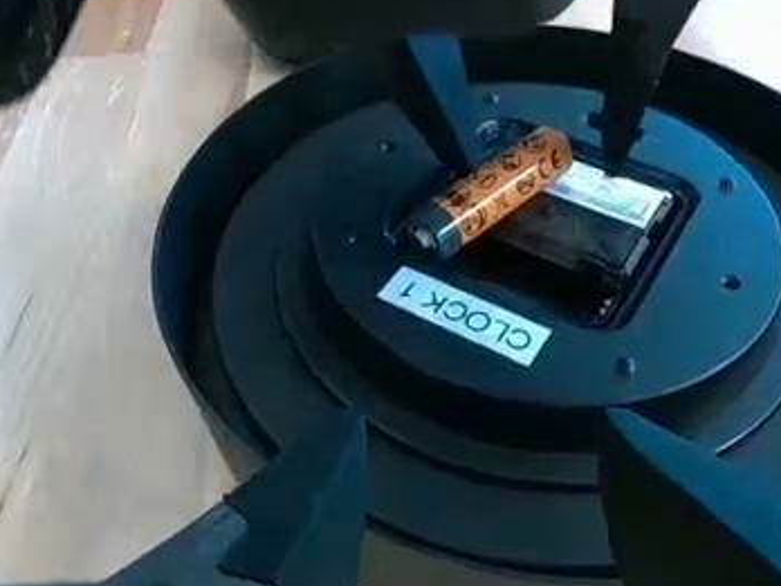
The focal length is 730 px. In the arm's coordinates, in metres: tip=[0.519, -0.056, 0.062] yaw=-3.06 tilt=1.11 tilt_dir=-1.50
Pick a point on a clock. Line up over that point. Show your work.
Clock: pixel (553, 340)
Going straight down, the gripper lands at: (473, 583)
Gap right in the image ≈ 0.019 m
Gap up in the image ≈ 0.049 m
Image right, in the arm's axes = (cos(yaw), sin(yaw)) = (cos(-3.06), sin(-3.06)) = (-0.997, -0.082)
Image up, in the arm's axes = (-sin(yaw), cos(yaw)) = (0.082, -0.997)
Move = gap right × image right + gap up × image up = 0.019 × (-0.997, -0.082) + 0.049 × (0.082, -0.997) = (-0.015, -0.050) m
New position = tip + move = (0.519, -0.056) + (-0.015, -0.050) = (0.504, -0.106) m
Distance to move = √((-0.015)² + (-0.050)²) = 0.052 m
Already lined up (within 0.02 m)? 0.052 ≥ 0.02, so no
